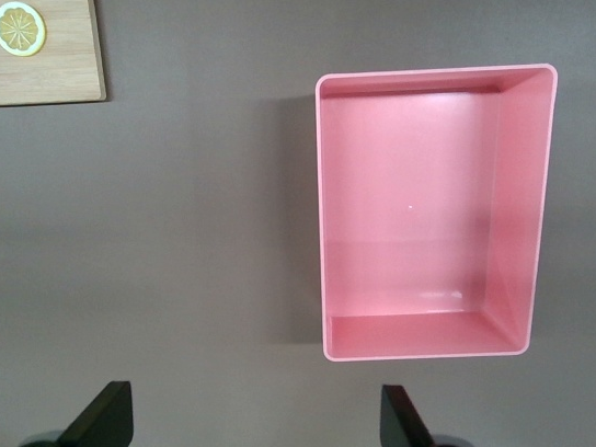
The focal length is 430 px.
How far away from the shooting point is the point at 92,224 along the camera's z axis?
1.845 feet

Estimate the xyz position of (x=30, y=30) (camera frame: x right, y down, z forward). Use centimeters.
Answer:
(-31.7, -22.9, 49.8)

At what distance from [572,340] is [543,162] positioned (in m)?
0.305

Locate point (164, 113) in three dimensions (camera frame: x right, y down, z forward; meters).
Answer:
(-0.167, -0.138, 0.533)

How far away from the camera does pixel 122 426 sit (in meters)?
0.138

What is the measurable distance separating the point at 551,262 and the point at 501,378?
7.22 inches

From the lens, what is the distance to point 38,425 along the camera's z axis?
2.061 feet

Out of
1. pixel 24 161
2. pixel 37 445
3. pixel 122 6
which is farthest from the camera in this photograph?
pixel 24 161

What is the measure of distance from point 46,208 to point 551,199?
0.666m

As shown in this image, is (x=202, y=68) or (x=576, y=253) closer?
(x=202, y=68)

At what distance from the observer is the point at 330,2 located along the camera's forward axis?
50.6cm

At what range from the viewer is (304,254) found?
572mm

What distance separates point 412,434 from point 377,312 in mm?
488

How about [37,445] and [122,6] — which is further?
[122,6]

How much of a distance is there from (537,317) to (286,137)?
1.398ft

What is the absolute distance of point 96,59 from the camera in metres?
0.509

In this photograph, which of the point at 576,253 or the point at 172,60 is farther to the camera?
the point at 576,253

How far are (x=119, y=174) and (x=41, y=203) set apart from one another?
0.117 metres

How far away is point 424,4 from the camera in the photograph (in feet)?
1.663

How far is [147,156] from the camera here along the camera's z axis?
54.4cm

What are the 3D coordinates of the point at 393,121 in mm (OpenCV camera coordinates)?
(119, -127, 535)

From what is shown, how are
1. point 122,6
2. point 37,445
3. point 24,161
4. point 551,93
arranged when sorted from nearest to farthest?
point 37,445
point 551,93
point 122,6
point 24,161

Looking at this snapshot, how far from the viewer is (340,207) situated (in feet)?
1.834
